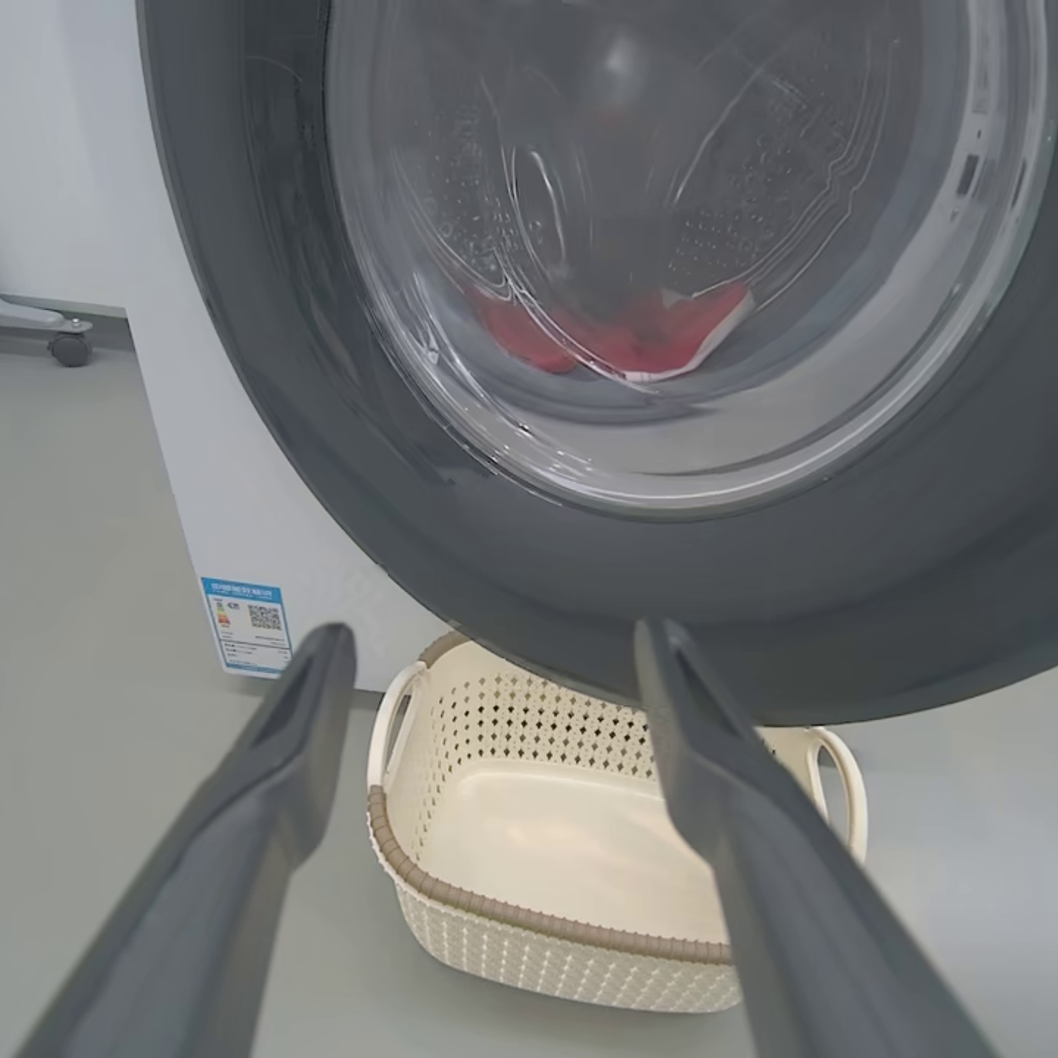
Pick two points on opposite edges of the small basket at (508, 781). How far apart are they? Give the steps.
Physical size ≈ 22.1 cm
Endpoints: (447, 636), (603, 1004)
Size in the image = sqrt((603 - 447)^2 + (1004 - 636)^2) = 400 px
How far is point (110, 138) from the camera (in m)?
0.352
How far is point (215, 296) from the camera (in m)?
0.367
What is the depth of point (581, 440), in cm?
42.4
